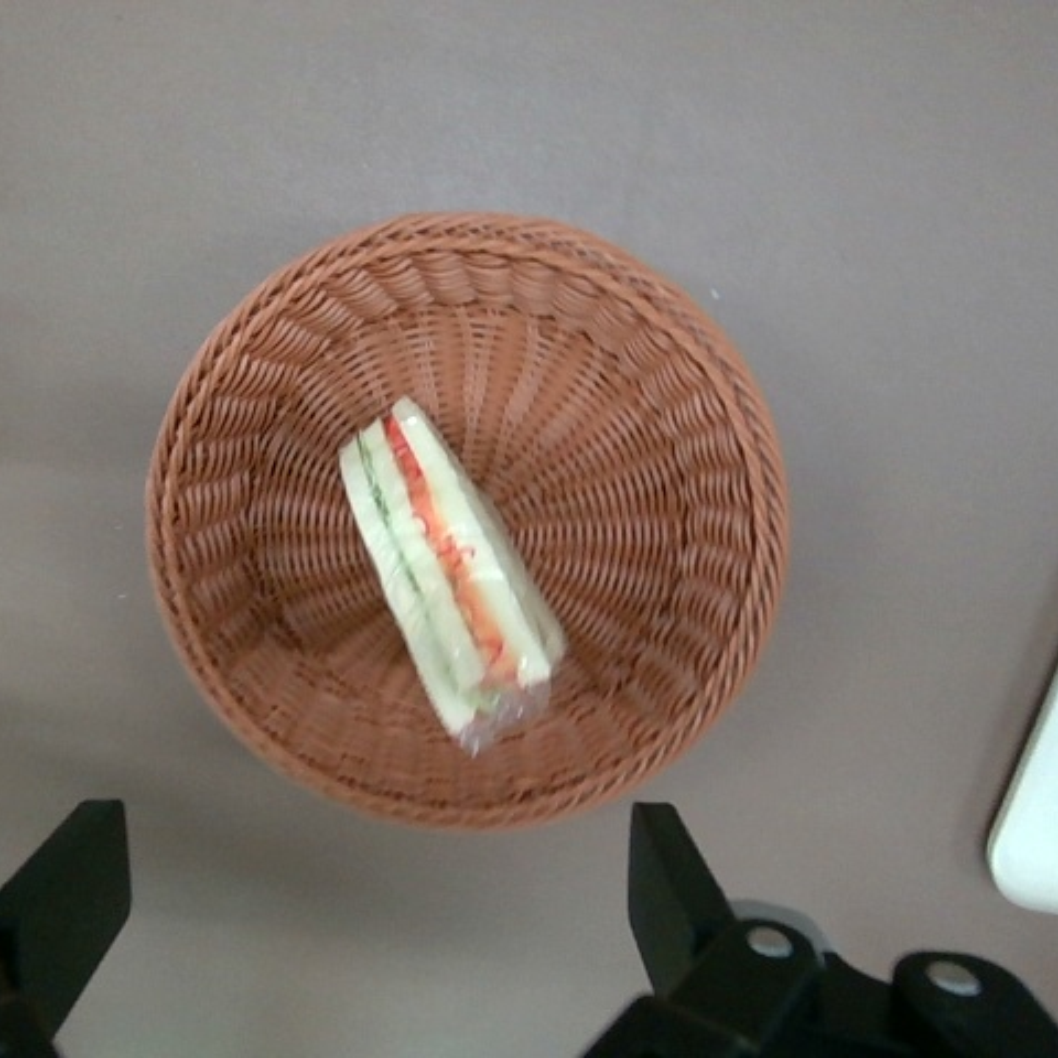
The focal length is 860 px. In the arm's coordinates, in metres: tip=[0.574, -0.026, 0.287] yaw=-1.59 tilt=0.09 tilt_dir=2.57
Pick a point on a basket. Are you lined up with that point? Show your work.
Basket: pixel (664, 397)
Spot straight below the gripper: (439, 551)
Error right in the image ~ 0.103 m
Error up in the image ~ 0.057 m
Image right, in the arm's axes = (cos(yaw), sin(yaw)) = (cos(-1.59), sin(-1.59)) = (-0.019, -1.000)
Image up, in the arm's axes = (-sin(yaw), cos(yaw)) = (1.000, -0.019)
Move = error right * image right + error up * image up = 0.103 * (-0.019, -1.000) + 0.057 * (1.000, -0.019) = (0.055, -0.104) m
New position = tip + move = (0.574, -0.026) + (0.055, -0.104) = (0.629, -0.130) m
Distance to move = sqrt(0.055**2 + (-0.104)**2) = 0.118 m
Lined up (within 0.02 m)? 0.118 >= 0.02, so no
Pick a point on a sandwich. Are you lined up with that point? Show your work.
Sandwich: pixel (448, 571)
Spot straight below the gripper: (439, 551)
Error right in the image ~ 0.004 m
Error up in the image ~ -0.008 m
Image right, in the arm's axes = (cos(yaw), sin(yaw)) = (cos(-1.59), sin(-1.59)) = (-0.019, -1.000)
Image up, in the arm's axes = (-sin(yaw), cos(yaw)) = (1.000, -0.019)
Move = error right * image right + error up * image up = 0.004 * (-0.019, -1.000) + (-0.008) * (1.000, -0.019) = (-0.008, -0.004) m
New position = tip + move = (0.574, -0.026) + (-0.008, -0.004) = (0.566, -0.030) m
Distance to move = sqrt((-0.008)**2 + (-0.004)**2) = 0.009 m
Lined up (within 0.02 m)? 0.009 < 0.02, so yes
